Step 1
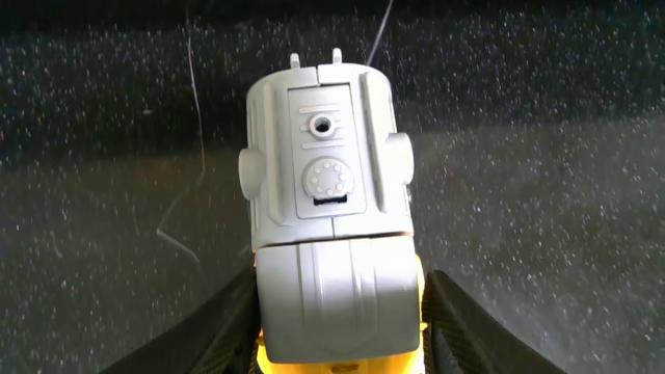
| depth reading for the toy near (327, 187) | 8 cm |
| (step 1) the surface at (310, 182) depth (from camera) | 8 cm |
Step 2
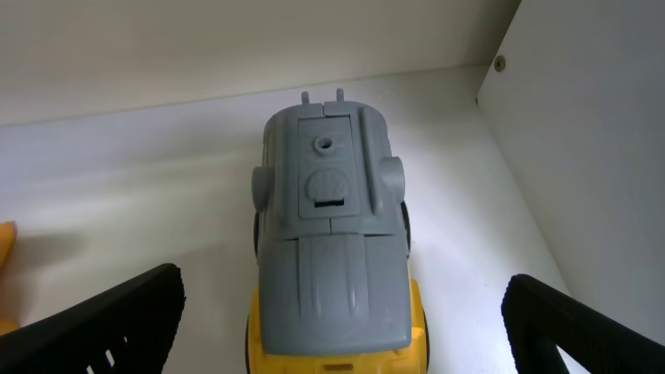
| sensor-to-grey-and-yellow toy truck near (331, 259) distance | 9 cm |
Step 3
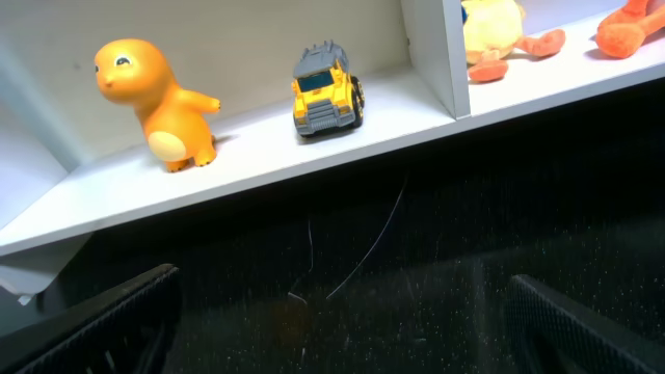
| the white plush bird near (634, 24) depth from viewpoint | 27 cm |
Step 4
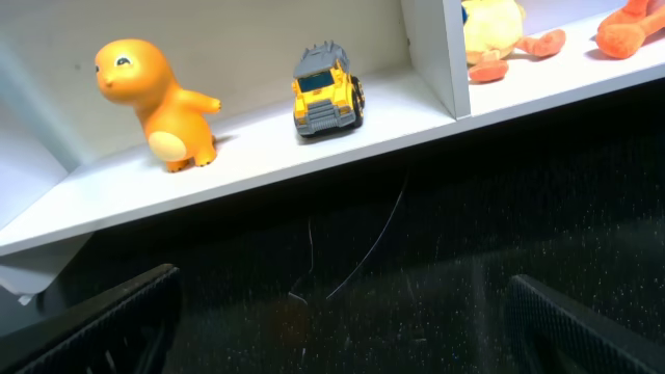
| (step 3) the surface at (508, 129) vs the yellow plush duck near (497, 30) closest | the yellow plush duck near (497, 30) |
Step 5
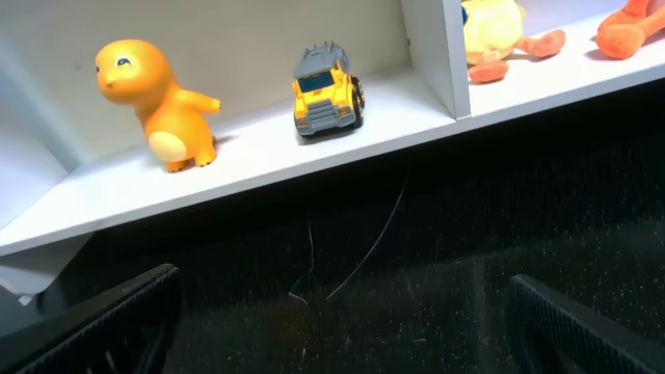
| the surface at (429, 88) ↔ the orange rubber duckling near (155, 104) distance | 27 cm |
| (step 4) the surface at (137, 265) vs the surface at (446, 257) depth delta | 13 cm |
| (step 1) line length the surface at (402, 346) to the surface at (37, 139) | 18 cm |
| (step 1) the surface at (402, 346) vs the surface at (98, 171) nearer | the surface at (402, 346) |
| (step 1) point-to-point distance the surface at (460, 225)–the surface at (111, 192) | 16 cm |
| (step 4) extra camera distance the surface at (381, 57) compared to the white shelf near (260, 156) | 10 cm |
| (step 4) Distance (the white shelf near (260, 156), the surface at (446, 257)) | 20 cm |
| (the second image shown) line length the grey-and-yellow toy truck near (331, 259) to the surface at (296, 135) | 4 cm |
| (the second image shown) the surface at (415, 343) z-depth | 10 cm |
